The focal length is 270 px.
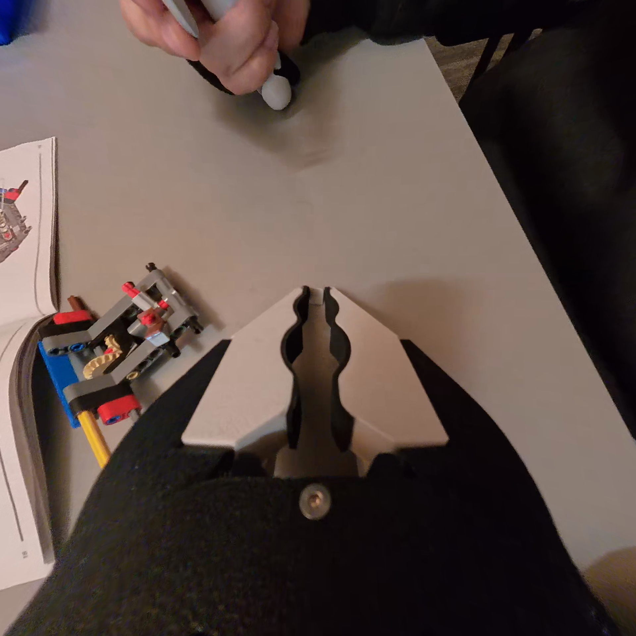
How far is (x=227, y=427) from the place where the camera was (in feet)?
0.22

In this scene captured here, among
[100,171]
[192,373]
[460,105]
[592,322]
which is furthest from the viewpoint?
[460,105]

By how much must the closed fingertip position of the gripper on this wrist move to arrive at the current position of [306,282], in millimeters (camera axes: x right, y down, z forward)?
(-7, -6, 5)

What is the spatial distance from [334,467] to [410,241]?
13.1cm

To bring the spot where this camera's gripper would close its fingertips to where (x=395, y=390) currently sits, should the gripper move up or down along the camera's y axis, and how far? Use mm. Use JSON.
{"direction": "down", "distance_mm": 35}

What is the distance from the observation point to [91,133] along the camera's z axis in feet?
0.63

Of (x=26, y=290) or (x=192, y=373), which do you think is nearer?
(x=192, y=373)

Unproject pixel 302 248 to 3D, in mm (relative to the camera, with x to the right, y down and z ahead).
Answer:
(-9, -42, 163)

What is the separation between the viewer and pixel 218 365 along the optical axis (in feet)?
0.28

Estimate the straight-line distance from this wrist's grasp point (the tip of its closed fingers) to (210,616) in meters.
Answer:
0.13

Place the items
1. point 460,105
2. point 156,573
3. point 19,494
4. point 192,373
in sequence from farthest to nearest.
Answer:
point 460,105, point 19,494, point 192,373, point 156,573

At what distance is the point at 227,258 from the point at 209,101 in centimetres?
12.8

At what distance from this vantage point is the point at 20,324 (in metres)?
0.15

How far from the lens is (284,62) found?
168 mm

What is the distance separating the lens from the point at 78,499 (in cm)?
13.5

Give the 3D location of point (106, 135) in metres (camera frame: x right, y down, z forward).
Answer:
(-0.152, -0.131, 0.192)

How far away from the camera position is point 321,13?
0.572 ft

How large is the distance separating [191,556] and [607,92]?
0.26 meters

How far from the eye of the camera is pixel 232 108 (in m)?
0.19

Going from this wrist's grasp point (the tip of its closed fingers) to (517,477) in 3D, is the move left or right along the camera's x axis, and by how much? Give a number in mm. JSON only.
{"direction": "right", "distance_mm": 43}

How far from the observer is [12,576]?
12.3 centimetres

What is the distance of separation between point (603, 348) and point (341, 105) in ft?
0.74

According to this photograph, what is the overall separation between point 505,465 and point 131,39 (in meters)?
0.36

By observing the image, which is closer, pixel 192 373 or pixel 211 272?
pixel 192 373

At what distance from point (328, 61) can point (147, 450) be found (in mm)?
264

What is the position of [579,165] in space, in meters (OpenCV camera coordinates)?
(0.143, -0.084, 0.147)

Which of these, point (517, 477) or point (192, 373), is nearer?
point (517, 477)
